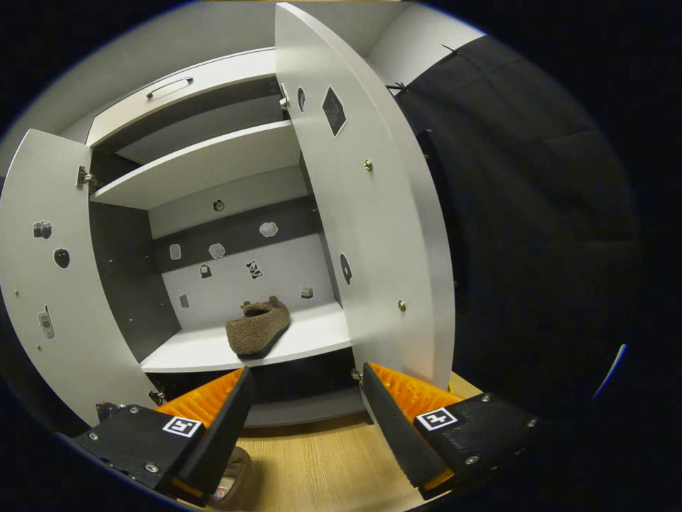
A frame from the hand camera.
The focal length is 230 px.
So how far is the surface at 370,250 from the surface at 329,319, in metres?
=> About 0.389 meters, straight-line.
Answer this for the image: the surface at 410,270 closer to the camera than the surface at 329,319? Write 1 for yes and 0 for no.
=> 1
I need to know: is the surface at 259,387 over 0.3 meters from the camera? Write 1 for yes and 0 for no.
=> 1
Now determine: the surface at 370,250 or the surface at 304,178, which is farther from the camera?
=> That's the surface at 304,178.
